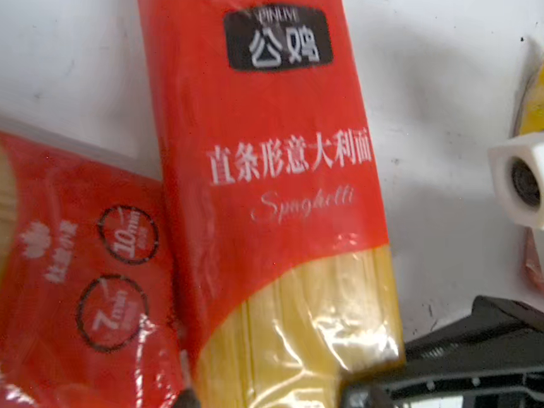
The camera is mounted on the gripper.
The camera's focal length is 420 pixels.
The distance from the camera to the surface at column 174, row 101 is 0.142m.
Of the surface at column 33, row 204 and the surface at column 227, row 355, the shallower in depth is the surface at column 33, row 204.
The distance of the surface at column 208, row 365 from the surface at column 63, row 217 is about 0.064m.
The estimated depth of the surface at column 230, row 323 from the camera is 0.145m.
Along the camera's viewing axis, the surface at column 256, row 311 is 0.146m out.
